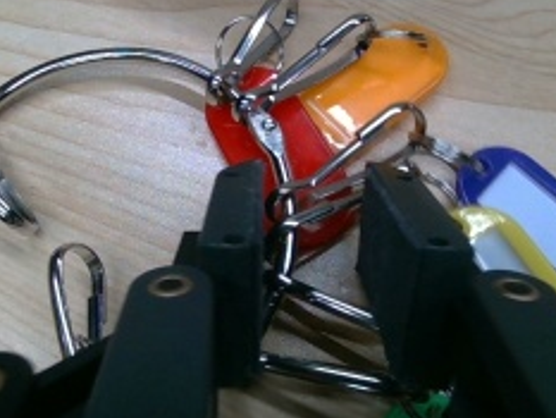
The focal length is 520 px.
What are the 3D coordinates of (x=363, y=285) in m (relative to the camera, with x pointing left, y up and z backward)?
(-0.017, -0.015, -0.105)

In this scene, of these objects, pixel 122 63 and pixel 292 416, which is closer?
pixel 292 416

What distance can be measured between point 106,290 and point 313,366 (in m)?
0.046

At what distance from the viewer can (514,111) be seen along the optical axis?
0.416 ft

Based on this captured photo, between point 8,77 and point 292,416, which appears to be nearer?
point 292,416

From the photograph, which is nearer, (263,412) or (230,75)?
(263,412)

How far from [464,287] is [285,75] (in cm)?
7.0

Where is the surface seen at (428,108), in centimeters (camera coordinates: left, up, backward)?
(-3.7, 2.5, -12.7)

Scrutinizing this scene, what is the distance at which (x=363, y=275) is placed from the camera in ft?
0.332

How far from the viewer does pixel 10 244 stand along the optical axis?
0.113 m

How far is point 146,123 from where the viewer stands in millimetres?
125

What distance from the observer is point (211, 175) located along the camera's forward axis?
0.391ft

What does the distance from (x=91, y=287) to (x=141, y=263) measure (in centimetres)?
1.1

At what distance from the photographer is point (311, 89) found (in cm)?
12.1

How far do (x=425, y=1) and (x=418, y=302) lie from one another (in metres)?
0.100

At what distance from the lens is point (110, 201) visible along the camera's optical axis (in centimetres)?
11.7

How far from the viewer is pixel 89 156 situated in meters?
0.121

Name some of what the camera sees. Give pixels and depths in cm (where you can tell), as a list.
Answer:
- large metal key ring (89,58)
- red tag (304,149): 11.4 cm
- orange tag (375,82): 12.2 cm
